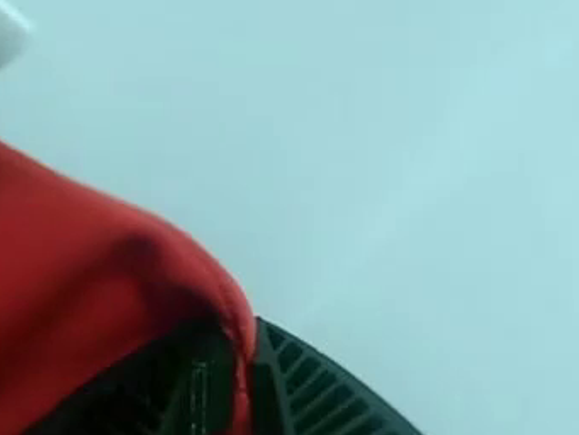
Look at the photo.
closest to cam between the spot at pixel 374,342 and the spot at pixel 264,62? -> The spot at pixel 264,62
How far from the spot at pixel 97,406 is the spot at pixel 552,180, in millimeters? -> Approx. 570 millimetres
For this image, is the spot at pixel 338,172 less than 300 millimetres away from the camera? -> Nope
Work out how far the spot at pixel 97,406 is from the camera's viewpoint. I need it in millimeters. -> Approx. 107 millimetres
What's the camera depth reading for the spot at pixel 408,70, in millimeters? -> Approx. 586 millimetres
Based on this photo, what's the distance between the spot at pixel 408,70 and the spot at pixel 264,62, in millimeters? -> Approx. 111 millimetres
Quick one: depth of the spot at pixel 80,67, in millimeters? -> Approx. 574 millimetres
